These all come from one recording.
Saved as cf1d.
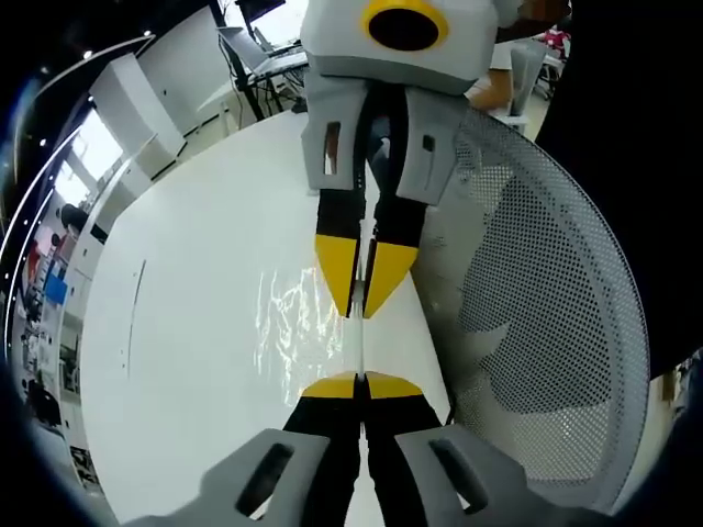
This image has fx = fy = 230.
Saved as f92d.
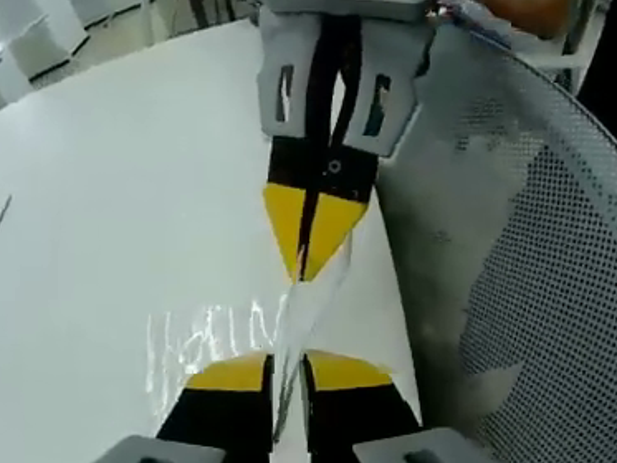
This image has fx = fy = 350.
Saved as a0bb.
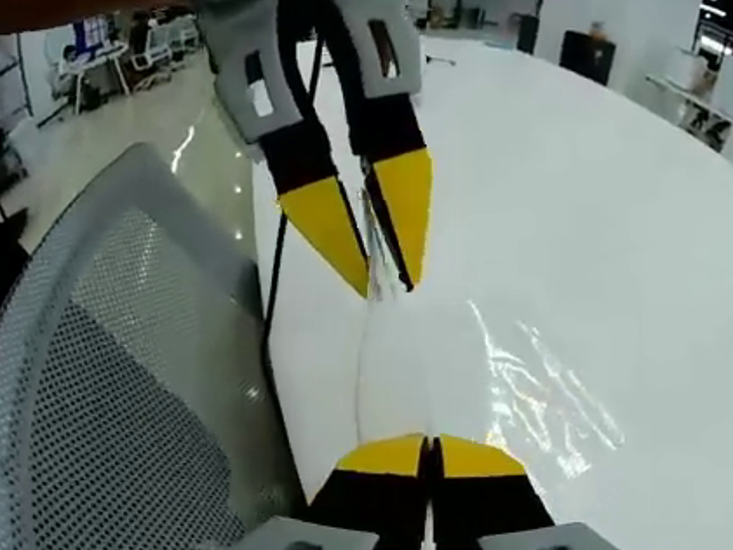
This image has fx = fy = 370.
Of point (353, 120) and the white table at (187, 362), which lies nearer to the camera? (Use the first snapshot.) Point (353, 120).
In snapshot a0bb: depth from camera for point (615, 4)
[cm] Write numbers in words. One hundred forty-seven centimetres.
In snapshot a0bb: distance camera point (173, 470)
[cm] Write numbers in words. Seventeen centimetres.
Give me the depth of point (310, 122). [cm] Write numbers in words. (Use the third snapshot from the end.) Ten centimetres.
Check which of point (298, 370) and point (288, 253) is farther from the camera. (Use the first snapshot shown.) Point (288, 253).
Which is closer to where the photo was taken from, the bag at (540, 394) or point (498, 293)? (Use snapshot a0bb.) The bag at (540, 394).
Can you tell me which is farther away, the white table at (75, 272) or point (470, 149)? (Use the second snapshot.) The white table at (75, 272).
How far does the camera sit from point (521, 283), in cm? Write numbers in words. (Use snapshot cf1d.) Seventeen centimetres.
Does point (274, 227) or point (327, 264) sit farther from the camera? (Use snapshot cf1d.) Point (274, 227).
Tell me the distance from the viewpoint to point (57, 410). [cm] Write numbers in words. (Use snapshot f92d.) Twenty-four centimetres.
